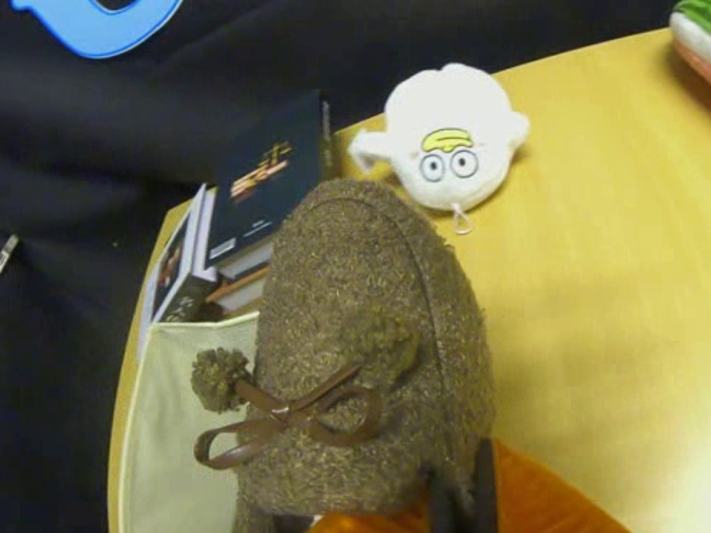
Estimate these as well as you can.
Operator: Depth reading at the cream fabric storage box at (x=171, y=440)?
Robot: 40.1cm
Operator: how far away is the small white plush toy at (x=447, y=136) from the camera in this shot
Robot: 46.6cm
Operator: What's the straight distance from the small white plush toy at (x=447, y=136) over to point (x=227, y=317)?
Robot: 37.1cm
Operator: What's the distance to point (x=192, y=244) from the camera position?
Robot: 57.1cm
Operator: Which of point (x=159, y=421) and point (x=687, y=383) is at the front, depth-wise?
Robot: point (x=687, y=383)
